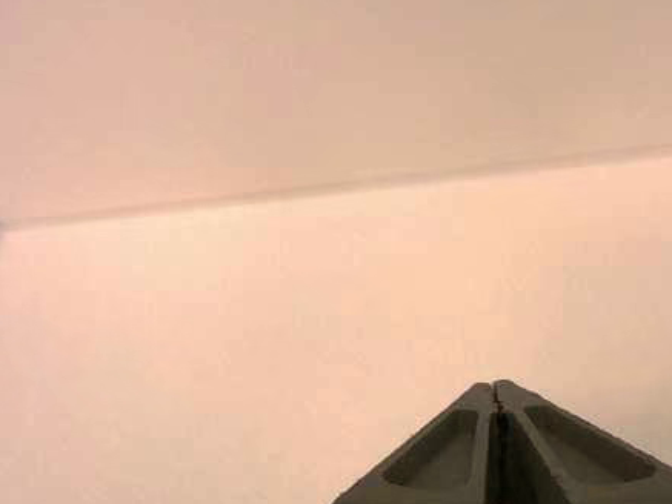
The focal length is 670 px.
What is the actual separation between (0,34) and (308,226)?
26.5 cm

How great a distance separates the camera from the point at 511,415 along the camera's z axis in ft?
0.366

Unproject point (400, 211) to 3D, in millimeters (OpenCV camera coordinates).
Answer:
(61, -37, 614)

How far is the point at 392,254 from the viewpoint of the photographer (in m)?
0.579

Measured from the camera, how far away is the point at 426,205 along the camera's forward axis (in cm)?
61.7

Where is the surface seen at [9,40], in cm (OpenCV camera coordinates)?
(-23.1, -15.3, 53.8)

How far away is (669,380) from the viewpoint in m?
0.457

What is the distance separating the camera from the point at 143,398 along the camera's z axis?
0.512 meters

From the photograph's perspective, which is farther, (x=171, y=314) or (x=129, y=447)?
(x=171, y=314)

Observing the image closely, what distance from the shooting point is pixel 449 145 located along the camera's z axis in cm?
61.7

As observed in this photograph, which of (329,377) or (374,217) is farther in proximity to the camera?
(374,217)

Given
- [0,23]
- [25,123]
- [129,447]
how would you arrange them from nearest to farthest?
1. [129,447]
2. [0,23]
3. [25,123]

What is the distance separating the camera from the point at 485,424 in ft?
0.352

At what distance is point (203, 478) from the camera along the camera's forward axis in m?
0.461

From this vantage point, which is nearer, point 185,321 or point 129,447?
point 129,447

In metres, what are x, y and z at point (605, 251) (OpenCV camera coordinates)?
(0.233, -0.002, 0.550)

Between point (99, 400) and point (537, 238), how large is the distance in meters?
0.373

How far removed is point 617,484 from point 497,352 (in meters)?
0.426

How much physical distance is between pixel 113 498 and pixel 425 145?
0.381 m

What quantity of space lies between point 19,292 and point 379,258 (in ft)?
0.983

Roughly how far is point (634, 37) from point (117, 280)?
0.485 m

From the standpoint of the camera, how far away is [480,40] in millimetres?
545

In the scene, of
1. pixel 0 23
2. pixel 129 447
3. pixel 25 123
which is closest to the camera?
pixel 129 447
